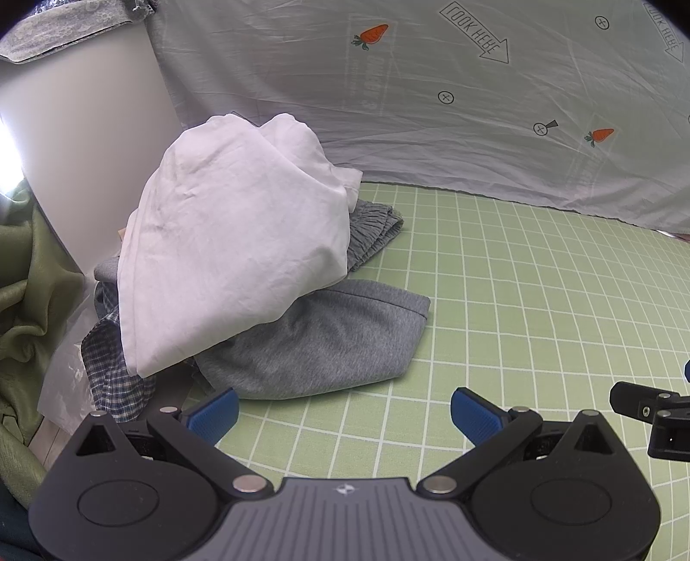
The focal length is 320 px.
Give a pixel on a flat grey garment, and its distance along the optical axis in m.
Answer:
(328, 341), 0.310 m

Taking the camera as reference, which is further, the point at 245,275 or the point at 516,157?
the point at 516,157

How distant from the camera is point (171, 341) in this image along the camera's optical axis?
247mm

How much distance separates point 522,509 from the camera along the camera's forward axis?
0.154 feet

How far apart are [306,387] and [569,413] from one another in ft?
0.869

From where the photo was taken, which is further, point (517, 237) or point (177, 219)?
point (517, 237)

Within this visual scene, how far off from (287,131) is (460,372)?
0.301 meters

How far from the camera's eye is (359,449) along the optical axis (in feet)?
0.879

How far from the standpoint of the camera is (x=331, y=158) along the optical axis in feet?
2.059

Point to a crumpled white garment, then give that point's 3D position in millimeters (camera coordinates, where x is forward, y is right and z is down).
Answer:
(233, 268), at (255, -91, -36)

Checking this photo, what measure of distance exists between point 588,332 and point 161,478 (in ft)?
1.426

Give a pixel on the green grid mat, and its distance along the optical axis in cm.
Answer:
[518,302], 36.6 cm

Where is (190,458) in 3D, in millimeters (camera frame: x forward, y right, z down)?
(66, -37, 35)

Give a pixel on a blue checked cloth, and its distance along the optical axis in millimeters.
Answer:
[108, 371], 288 millimeters

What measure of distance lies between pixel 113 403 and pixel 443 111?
0.689 m

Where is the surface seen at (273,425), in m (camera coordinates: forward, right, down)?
(0.291, -0.067, 0.107)

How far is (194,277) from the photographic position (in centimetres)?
26.1

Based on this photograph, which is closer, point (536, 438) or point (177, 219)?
point (536, 438)

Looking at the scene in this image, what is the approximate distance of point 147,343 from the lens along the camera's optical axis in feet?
0.820

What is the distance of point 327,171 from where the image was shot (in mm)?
289

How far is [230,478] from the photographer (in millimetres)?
61
